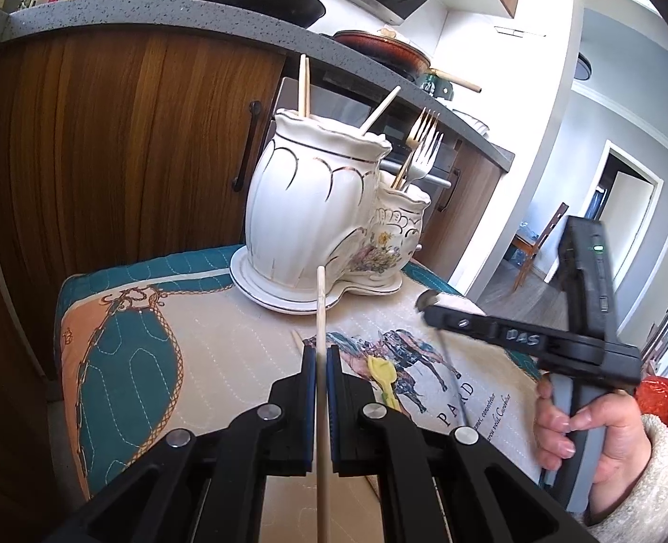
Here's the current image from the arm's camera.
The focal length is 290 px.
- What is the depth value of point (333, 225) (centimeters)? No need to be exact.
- 19 cm.
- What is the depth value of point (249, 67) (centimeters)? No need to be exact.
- 35 cm.
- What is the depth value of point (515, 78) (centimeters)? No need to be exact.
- 88 cm.
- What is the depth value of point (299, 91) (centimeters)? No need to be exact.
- 20 cm.
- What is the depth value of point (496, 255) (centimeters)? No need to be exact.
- 124 cm.
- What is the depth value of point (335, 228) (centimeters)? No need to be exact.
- 19 cm.
